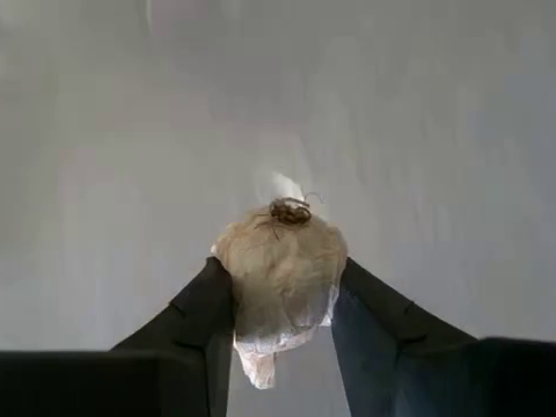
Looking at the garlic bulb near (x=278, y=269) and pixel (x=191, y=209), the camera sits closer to the garlic bulb near (x=278, y=269).
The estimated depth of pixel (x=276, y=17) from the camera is 8.0 in.
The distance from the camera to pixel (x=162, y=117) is 7.4 in.
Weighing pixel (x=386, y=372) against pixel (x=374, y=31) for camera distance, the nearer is pixel (x=386, y=372).
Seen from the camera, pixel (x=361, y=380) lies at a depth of 3.2 in.
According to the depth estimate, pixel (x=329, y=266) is 3.5 in from the camera.
